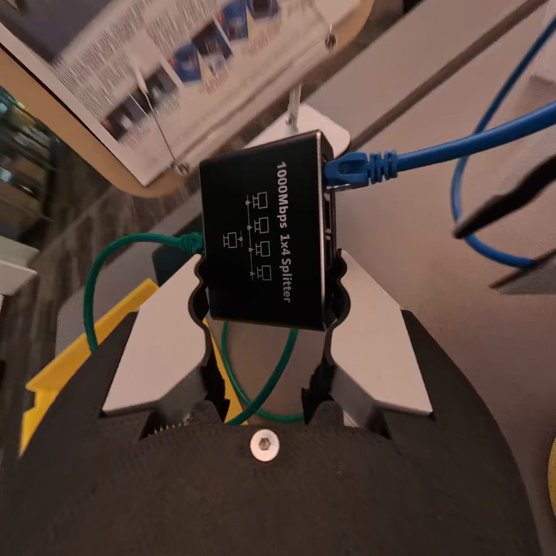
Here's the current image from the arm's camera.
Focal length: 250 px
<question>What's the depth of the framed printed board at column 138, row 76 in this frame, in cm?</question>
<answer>Looks like 22.0 centimeters.</answer>
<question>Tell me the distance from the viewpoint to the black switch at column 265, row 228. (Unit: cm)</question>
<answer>11.0 centimeters or so.</answer>
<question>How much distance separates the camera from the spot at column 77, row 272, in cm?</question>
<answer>Roughly 209.4 centimeters from the viewpoint.</answer>
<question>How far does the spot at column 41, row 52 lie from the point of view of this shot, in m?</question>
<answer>Around 0.198 meters.</answer>
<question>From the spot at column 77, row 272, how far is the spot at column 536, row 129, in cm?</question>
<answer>Estimated: 272.9 centimeters.</answer>
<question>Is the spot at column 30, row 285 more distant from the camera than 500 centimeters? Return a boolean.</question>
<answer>False</answer>
